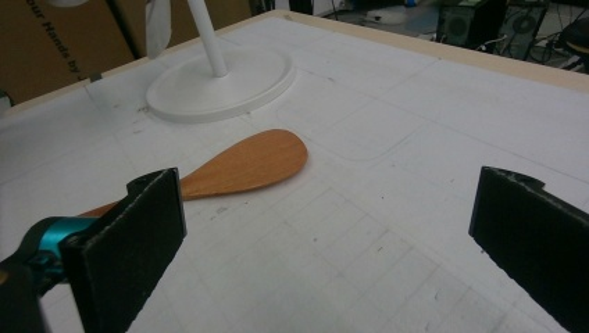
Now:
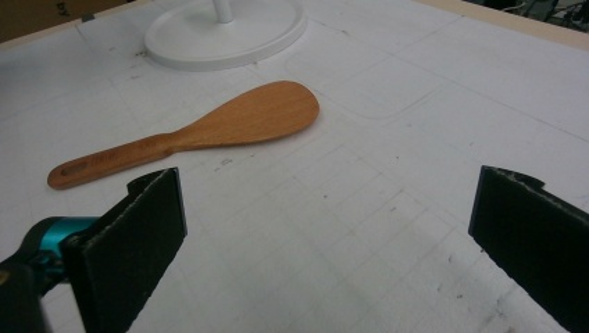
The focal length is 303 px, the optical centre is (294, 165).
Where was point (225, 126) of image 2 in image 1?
[220, 176]
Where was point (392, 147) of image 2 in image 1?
[377, 188]
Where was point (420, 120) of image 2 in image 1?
[403, 159]
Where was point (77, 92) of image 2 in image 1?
[83, 148]
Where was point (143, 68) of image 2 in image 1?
[145, 123]
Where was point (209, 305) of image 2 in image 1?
out of view
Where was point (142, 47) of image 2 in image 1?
[144, 103]
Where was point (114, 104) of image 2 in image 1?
[117, 159]
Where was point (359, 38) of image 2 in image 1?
[344, 84]
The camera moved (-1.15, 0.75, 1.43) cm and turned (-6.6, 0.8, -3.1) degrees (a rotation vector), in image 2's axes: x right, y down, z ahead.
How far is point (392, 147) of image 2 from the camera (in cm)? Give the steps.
Match in image 1: (377, 188)
Lens distortion: small
Corrected for the turn = (377, 188) rotated by (6.6, -0.8, 3.1) degrees = (372, 157)
Parallax in x = 372 - 392 = -20 px
Pixels from centre = 372 - 294 = 78 px
Depth = (focal length × move right - pixels from centre × move ahead) / parallax = (303 × (-1.15) - 78 × 1.43) / (-20) = (-348.45 - 111.54) / (-20) = -459.99 / (-20) = 23.0 cm
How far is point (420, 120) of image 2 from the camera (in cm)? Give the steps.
Match in image 1: (403, 159)
Lens distortion: small
Corrected for the turn = (403, 159) rotated by (6.6, -0.8, 3.1) degrees = (400, 130)
Parallax in x = 400 - 420 = -20 px
Pixels from centre = 400 - 294 = 106 px
Depth = (focal length × move right - pixels from centre × move ahead) / parallax = (303 × (-1.15) - 106 × 1.43) / (-20) = (-348.45 - 151.58) / (-20) = -500.03 / (-20) = 25.0 cm
